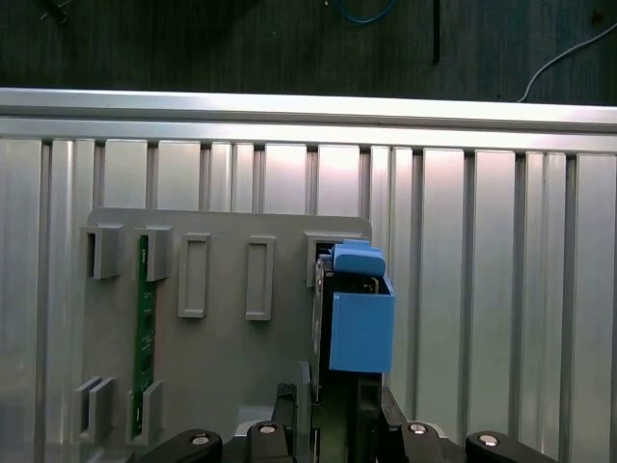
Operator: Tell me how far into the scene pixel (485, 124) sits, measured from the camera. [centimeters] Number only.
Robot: 29.2
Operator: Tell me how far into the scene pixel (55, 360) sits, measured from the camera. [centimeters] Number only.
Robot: 28.0
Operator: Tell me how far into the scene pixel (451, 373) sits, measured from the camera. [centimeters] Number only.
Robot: 28.8
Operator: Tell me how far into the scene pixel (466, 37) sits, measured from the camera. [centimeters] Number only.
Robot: 112.4
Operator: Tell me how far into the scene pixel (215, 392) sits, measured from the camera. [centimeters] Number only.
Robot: 27.7
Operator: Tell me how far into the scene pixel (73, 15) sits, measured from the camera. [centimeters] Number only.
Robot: 107.9
